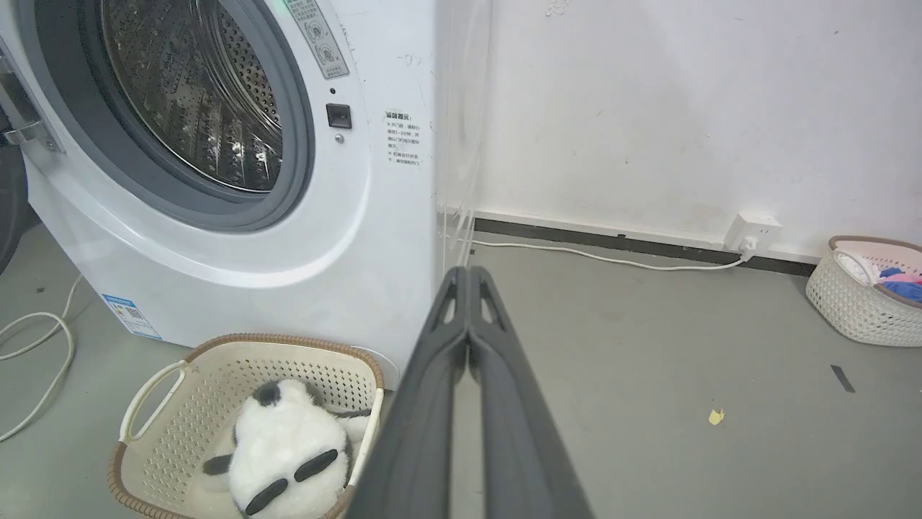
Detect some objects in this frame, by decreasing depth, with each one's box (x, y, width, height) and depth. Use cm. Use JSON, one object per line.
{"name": "white power socket", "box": [724, 212, 58, 42], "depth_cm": 82.1}
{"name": "white washing machine", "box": [0, 0, 491, 387], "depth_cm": 54.1}
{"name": "beige plastic laundry basket", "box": [108, 334, 276, 185], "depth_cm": 43.3}
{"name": "panda plush toy", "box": [203, 380, 167, 139], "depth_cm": 42.2}

